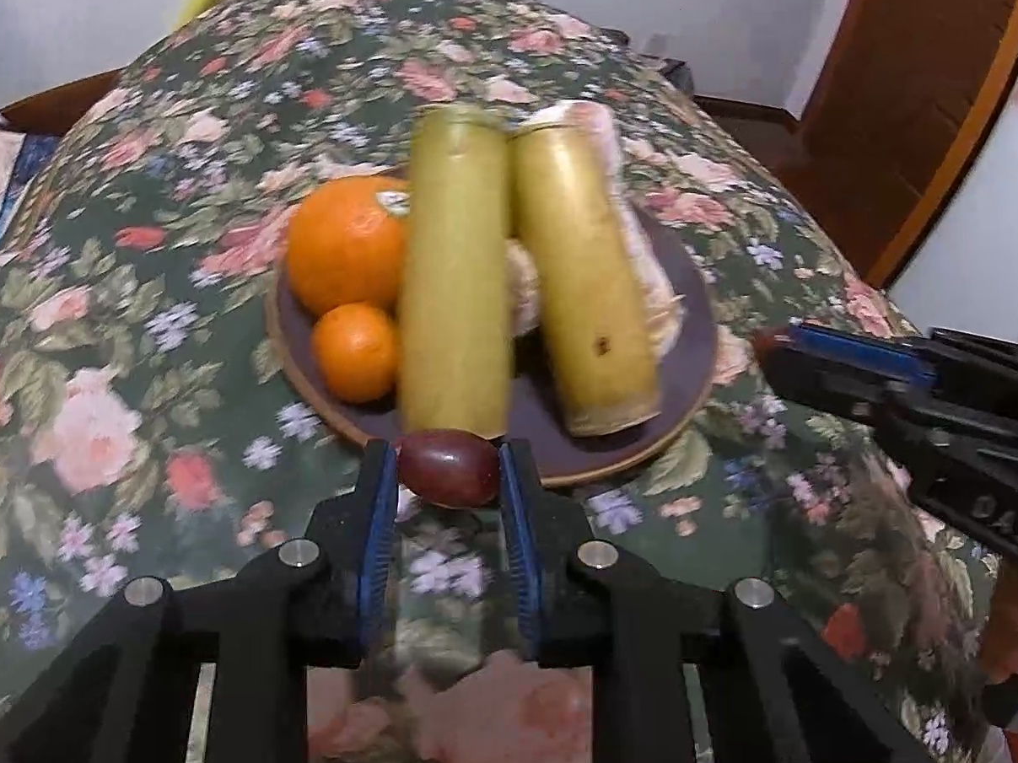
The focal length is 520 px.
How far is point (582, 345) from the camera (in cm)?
16.1
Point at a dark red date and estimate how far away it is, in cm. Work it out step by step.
Location: (449, 469)
Edge pixels: (448, 430), (448, 507)
Span in the image = 507 - 430 = 77 px
True span: about 1.8 cm
Depth = focal length * true span / span in the image = 520 * 1.8 / 77 = 12.2 cm
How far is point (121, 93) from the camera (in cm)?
43.1
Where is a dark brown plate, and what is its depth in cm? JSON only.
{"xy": [692, 321], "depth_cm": 21.1}
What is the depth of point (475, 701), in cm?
12.3
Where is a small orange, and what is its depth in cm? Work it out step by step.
Location: (354, 351)
Edge pixels: (344, 304), (373, 402)
Span in the image = sqrt((373 - 344)^2 + (402 - 304)^2) = 102 px
True span: about 3.4 cm
Depth = focal length * true span / span in the image = 520 * 3.4 / 102 = 17.3 cm
